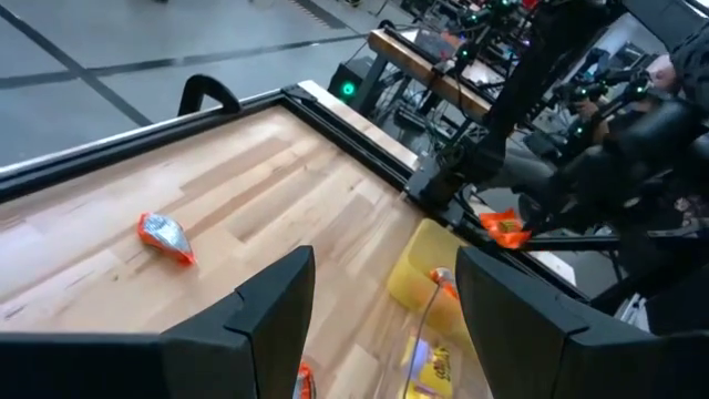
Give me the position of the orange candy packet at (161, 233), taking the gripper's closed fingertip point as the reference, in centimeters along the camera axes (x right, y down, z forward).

[-21.7, 1.3, 26.8]

